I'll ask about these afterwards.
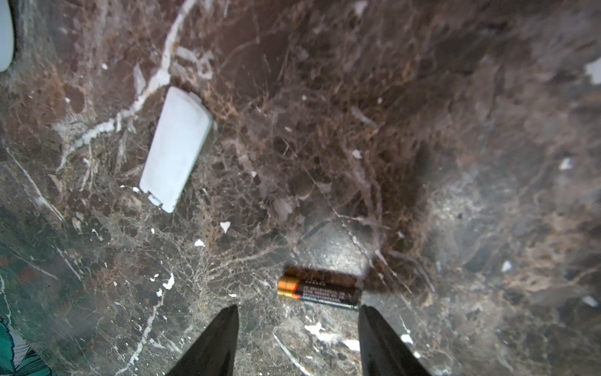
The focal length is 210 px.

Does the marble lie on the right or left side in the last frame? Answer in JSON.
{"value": "right"}
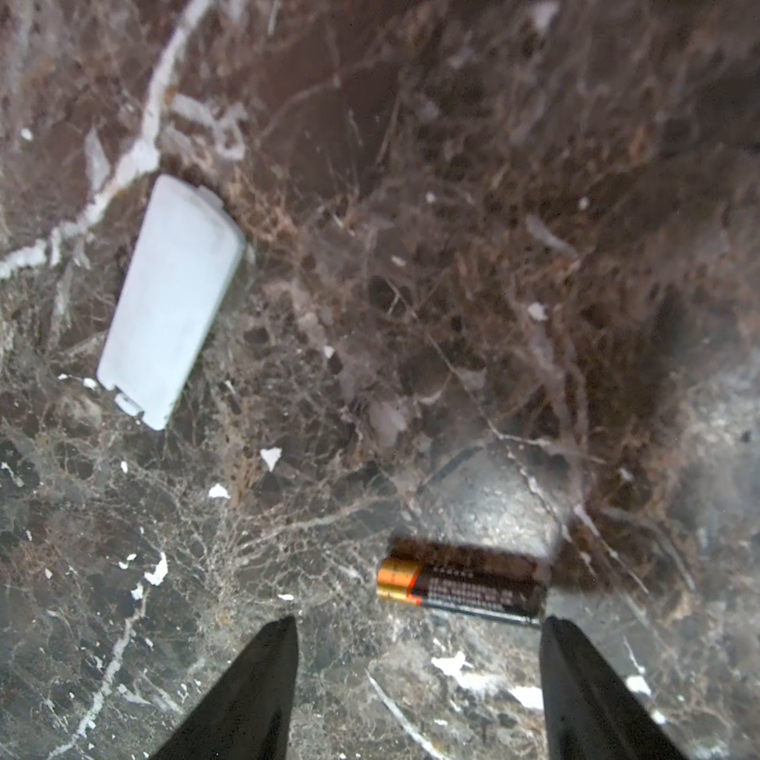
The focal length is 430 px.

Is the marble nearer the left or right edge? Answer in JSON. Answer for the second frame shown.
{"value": "right"}
